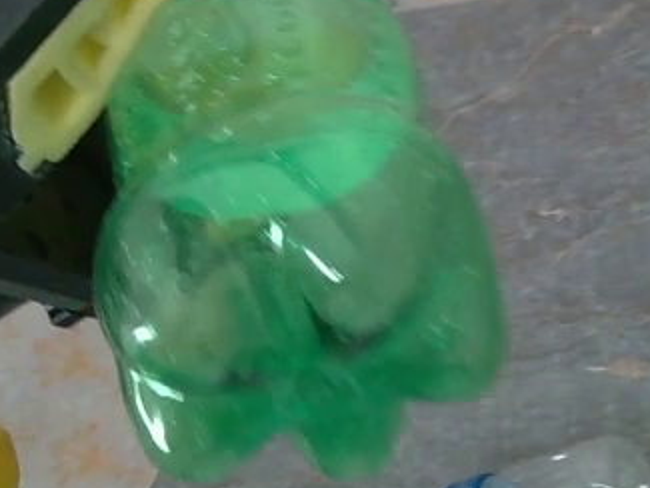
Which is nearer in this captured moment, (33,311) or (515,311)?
(515,311)

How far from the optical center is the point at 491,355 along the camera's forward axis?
11.6 cm

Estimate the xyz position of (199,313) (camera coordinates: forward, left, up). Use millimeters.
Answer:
(105, 16, -9)

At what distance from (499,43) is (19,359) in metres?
0.49

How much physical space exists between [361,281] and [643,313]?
391mm

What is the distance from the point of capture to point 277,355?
10.5 cm

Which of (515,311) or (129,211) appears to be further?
(515,311)

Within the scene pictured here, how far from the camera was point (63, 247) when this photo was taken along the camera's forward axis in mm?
177

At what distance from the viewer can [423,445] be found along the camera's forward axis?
1.677ft

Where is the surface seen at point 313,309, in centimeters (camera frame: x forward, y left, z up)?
(10.3, 0.1, -0.8)

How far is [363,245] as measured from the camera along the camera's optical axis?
0.10m

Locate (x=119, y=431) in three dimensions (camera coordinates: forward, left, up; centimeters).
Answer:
(75.0, 18.8, -17.0)

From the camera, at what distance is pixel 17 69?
0.432 ft

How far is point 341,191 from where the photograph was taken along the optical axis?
0.337ft

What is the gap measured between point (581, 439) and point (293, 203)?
383mm

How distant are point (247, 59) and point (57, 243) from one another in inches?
2.93

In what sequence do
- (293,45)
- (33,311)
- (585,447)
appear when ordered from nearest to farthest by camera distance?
(293,45)
(585,447)
(33,311)

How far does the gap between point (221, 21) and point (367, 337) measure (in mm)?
62

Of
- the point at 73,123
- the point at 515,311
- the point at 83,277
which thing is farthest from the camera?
the point at 515,311

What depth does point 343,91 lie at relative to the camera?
120 millimetres

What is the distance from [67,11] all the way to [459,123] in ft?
1.77

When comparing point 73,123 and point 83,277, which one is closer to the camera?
point 73,123

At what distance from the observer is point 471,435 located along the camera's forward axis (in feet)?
1.61
